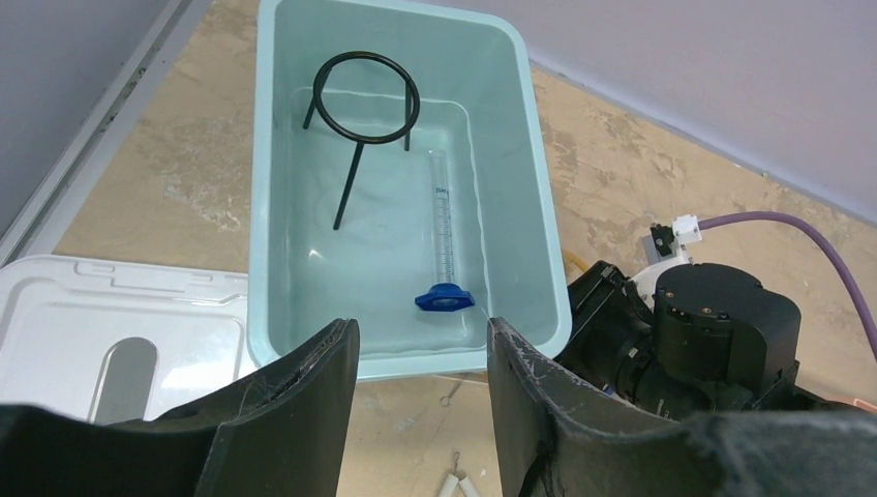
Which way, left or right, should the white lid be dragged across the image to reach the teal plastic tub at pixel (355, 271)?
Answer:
Right.
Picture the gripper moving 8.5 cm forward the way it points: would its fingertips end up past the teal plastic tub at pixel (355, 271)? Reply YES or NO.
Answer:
NO.
